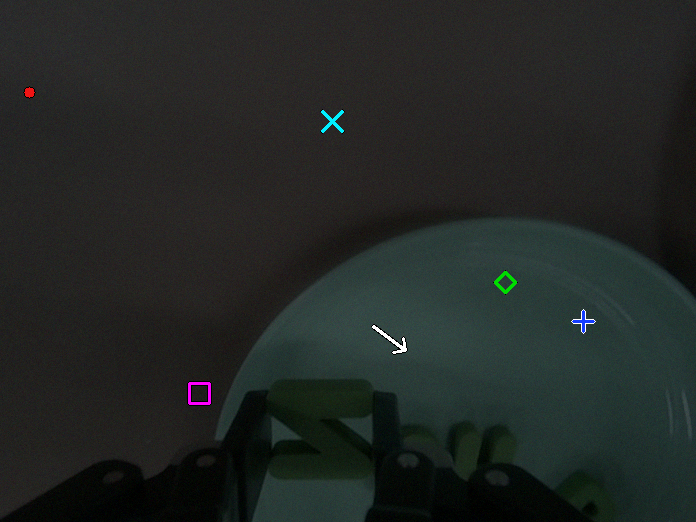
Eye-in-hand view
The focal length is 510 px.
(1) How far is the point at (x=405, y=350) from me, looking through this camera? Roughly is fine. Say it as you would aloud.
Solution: twenty centimetres
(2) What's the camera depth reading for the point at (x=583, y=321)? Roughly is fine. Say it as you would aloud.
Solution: twenty centimetres
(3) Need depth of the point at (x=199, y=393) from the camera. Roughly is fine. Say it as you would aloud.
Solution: twenty-one centimetres
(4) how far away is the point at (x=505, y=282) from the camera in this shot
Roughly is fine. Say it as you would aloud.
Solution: nineteen centimetres
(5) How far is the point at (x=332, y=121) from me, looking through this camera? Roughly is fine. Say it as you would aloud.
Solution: eighteen centimetres
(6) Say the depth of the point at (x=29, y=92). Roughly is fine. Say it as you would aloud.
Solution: eighteen centimetres
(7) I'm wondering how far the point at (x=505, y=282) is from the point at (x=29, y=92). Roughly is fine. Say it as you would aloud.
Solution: nineteen centimetres
